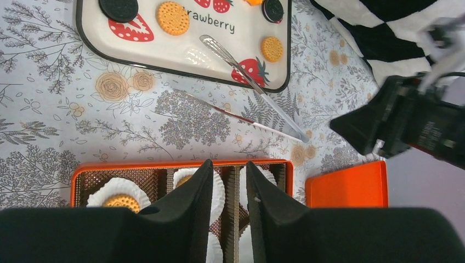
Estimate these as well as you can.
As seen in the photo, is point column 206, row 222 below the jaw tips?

Yes.

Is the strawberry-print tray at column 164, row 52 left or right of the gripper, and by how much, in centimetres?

10.0 centimetres left.

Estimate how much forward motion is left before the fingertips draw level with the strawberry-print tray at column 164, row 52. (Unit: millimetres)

233 millimetres.

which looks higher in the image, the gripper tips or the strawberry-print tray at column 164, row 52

The strawberry-print tray at column 164, row 52.

